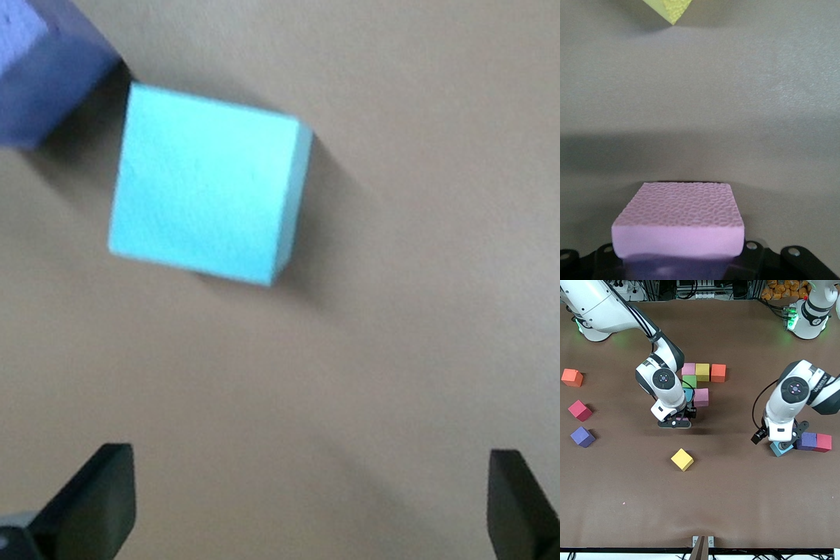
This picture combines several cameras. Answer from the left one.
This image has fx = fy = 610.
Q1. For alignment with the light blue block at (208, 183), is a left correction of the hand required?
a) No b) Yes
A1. b) Yes

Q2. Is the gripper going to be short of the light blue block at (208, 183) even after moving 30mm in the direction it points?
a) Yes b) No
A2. a) Yes

